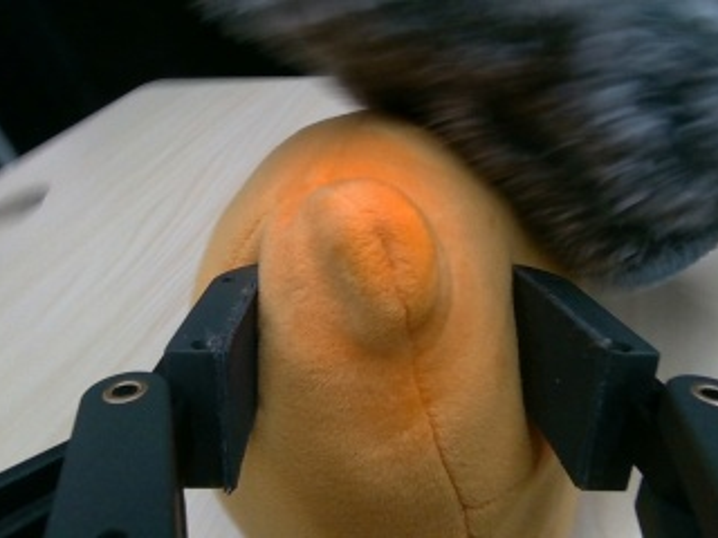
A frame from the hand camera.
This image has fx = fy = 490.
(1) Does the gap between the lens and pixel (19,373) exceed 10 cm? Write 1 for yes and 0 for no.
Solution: 1
